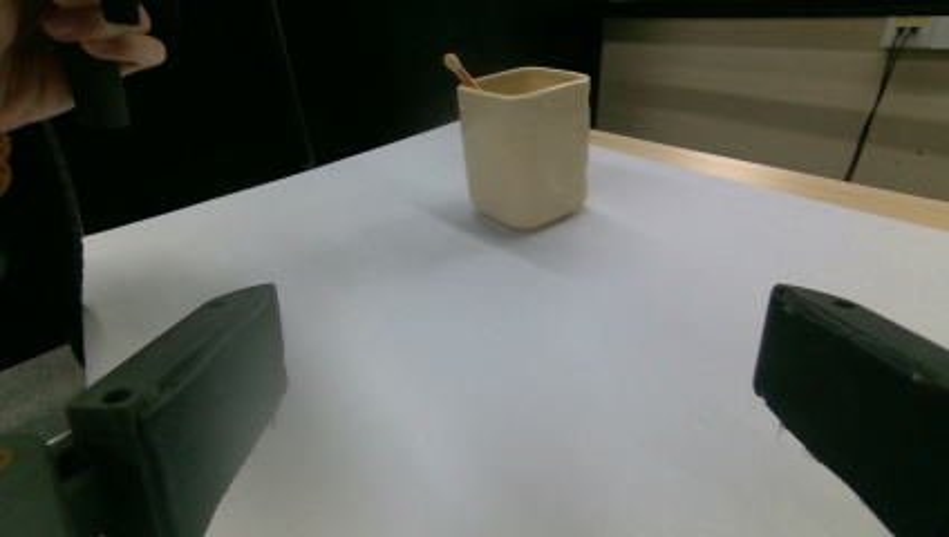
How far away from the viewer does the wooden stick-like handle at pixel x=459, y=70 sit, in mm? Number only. 377
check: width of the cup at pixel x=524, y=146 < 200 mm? Yes.
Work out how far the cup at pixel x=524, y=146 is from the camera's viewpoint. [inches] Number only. 13.8
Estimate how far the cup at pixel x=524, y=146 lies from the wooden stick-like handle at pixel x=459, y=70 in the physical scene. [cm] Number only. 8.5
